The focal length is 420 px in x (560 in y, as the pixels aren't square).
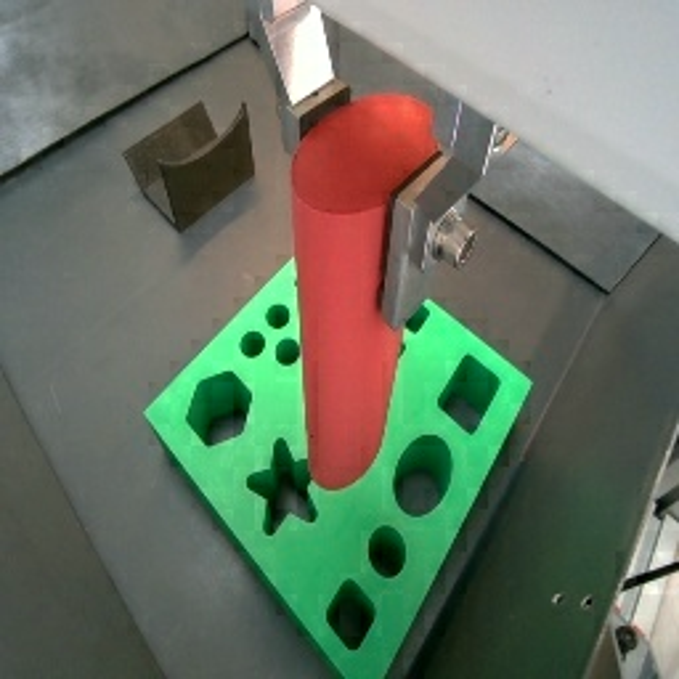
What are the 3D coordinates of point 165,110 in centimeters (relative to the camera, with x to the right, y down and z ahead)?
(-24.6, -25.9, 61.2)

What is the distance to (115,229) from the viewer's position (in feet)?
1.634

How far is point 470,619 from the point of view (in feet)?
0.910

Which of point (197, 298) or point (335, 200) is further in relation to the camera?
point (197, 298)

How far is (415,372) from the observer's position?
1.155 ft

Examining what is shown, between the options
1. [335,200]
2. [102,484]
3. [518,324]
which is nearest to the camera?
[335,200]

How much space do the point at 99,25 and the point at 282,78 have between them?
24.40 inches

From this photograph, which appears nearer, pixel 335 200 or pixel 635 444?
pixel 335 200

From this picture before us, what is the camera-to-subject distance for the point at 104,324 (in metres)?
0.433

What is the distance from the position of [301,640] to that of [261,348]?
184 mm

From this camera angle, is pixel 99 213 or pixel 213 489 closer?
pixel 213 489

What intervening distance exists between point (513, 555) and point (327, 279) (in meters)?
0.230

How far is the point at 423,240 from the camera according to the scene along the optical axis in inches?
4.52

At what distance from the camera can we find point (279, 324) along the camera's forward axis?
0.400 metres

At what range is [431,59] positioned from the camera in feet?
0.268

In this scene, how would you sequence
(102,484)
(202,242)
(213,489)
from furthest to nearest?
(202,242) > (102,484) > (213,489)

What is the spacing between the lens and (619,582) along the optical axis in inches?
7.50

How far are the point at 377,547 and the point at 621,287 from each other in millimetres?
336

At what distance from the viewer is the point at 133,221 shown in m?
0.505

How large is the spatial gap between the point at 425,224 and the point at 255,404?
0.248m

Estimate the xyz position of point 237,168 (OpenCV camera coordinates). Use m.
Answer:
(-0.119, -0.164, 0.521)

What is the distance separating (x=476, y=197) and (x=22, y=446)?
0.521 metres

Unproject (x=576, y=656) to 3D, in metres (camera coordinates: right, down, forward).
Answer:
(0.109, 0.105, 0.184)
